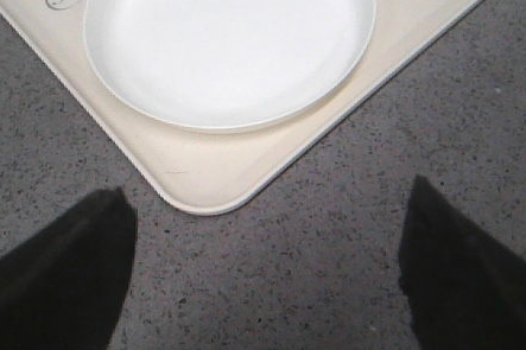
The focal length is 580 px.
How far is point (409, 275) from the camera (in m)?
0.11
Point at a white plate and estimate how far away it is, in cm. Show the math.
Location: (232, 18)
Edges: (84, 19), (374, 19)
Span in the image = 374 - 84 = 290 px
True span ≈ 18.1 cm
Depth = focal length · true span / span in the image = 580 · 18.1 / 290 = 36.2 cm
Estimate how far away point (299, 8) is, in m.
0.38
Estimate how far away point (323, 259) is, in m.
0.29
